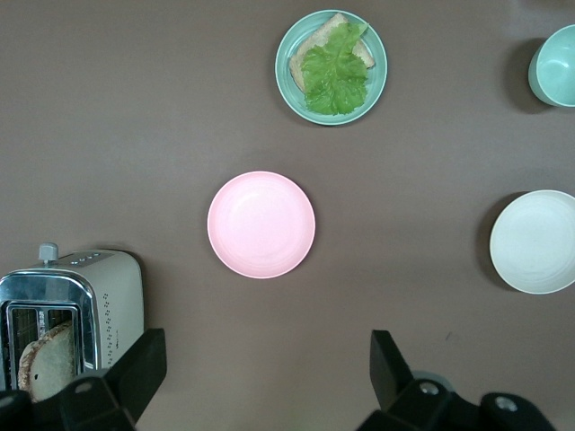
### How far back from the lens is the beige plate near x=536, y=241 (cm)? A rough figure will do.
Approximately 66 cm

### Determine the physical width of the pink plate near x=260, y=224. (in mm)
Approximately 202 mm

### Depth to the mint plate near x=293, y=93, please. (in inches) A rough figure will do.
Approximately 25 in

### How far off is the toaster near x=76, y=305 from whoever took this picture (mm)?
Approximately 482 mm

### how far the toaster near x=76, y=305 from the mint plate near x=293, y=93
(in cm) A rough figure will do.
Approximately 48 cm

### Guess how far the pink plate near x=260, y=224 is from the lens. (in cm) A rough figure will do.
Approximately 66 cm

